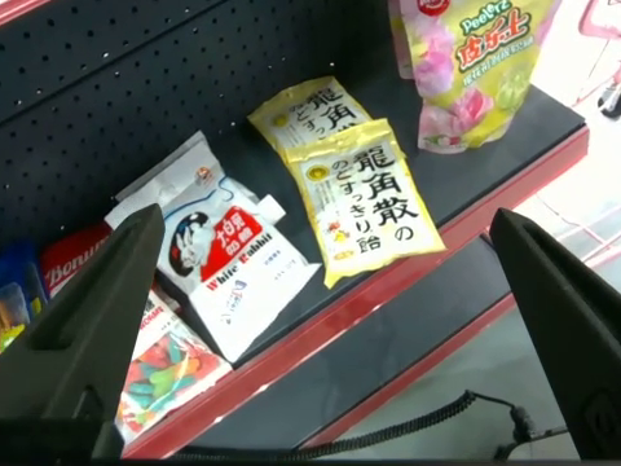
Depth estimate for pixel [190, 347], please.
Roughly 43.5 centimetres from the viewpoint.
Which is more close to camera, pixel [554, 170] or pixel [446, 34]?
Should be pixel [446, 34].
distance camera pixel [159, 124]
Roughly 52.6 centimetres from the viewpoint.
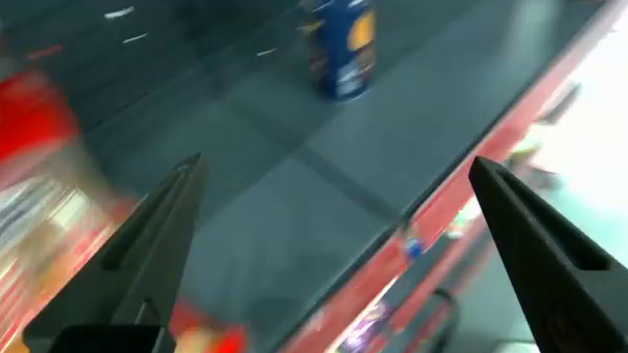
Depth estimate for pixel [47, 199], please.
Roughly 23.8 centimetres from the viewpoint.
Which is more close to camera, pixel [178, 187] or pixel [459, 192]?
Should be pixel [178, 187].
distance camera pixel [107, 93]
Roughly 35.8 centimetres from the viewpoint.
